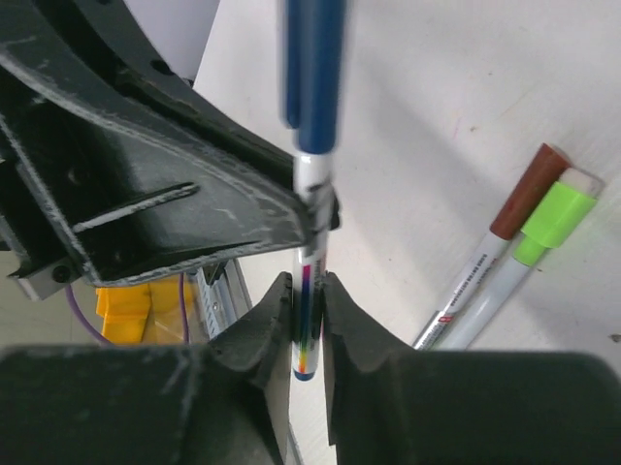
range to the point at [126, 206] = 116 millimeters
range to the point at [269, 104] = 380 millimeters
which nearer the brown-capped pen at [529, 189] or the point at [125, 110] = the point at [125, 110]
the light green-capped pen at [558, 215] distance to camera = 144 millimeters
depth of the point at [533, 280] = 161 millimeters
